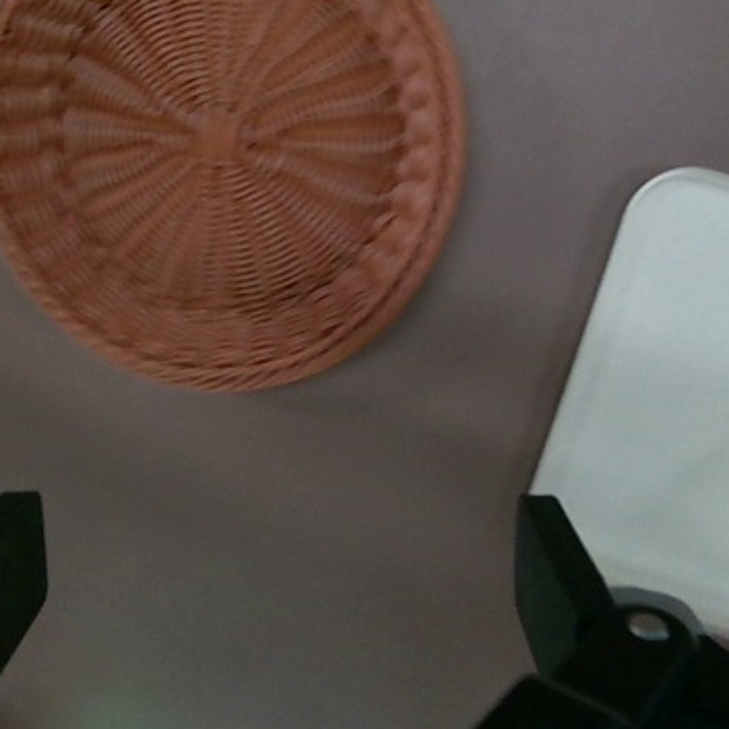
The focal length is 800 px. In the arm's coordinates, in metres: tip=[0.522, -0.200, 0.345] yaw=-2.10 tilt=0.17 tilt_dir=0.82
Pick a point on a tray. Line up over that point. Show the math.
Tray: at (692, 358)
Going straight down, the gripper lands at: (408, 275)
Offset right in the picture ≈ 0.165 m
Offset up in the picture ≈ -0.056 m
Picture right, in the arm's axes = (cos(yaw), sin(yaw)) = (cos(-2.10), sin(-2.10)) = (-0.505, -0.863)
Picture up, in the arm's axes = (-sin(yaw), cos(yaw)) = (0.863, -0.505)
Move = offset right × picture right + offset up × picture up = 0.165 × (-0.505, -0.863) + (-0.056) × (0.863, -0.505) = (-0.132, -0.114) m
Target = tip + move = (0.522, -0.200) + (-0.132, -0.114) = (0.390, -0.314) m
Distance to move = √((-0.132)² + (-0.114)²) = 0.174 m
Already lined up (within 0.02 m)? 0.174 ≥ 0.02, so no
